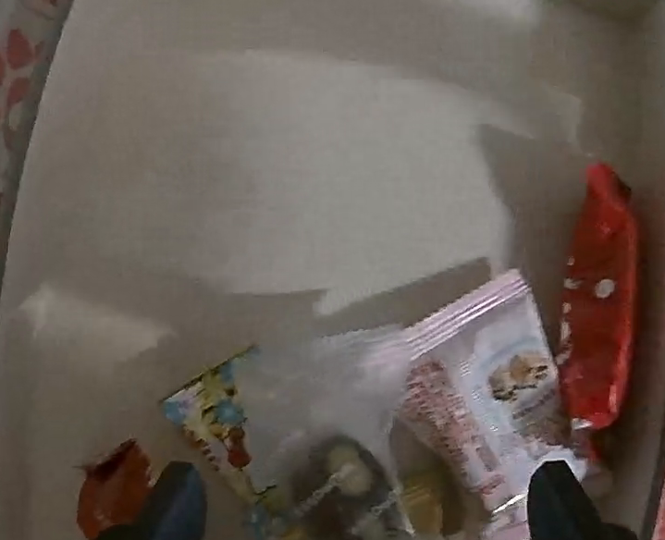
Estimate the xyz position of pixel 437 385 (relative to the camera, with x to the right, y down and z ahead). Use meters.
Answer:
(0.030, 0.033, 0.160)

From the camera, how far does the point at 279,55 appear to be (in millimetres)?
195

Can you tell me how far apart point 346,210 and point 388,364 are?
5.5cm

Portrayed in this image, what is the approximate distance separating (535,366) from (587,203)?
0.054 meters

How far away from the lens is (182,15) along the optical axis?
0.649 ft

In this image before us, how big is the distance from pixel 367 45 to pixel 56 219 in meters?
0.126

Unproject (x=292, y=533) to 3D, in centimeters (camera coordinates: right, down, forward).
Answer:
(-1.3, 8.0, 16.2)

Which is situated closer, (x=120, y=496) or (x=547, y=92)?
(x=120, y=496)

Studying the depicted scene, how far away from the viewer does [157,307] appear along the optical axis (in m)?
0.185

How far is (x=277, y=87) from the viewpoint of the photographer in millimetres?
194

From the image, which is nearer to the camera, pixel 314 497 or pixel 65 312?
pixel 314 497

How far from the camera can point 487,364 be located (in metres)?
0.163

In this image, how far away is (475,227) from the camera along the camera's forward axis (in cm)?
18.7

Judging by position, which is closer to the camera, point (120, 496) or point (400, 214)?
point (120, 496)

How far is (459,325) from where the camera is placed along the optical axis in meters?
0.167

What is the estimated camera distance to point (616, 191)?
0.168 m

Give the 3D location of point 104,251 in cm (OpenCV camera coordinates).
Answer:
(-8.0, -0.7, 18.8)

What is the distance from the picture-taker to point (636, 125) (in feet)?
0.616

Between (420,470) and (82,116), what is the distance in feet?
0.553

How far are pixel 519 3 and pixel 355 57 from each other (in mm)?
69

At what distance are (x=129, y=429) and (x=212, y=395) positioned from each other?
0.122ft
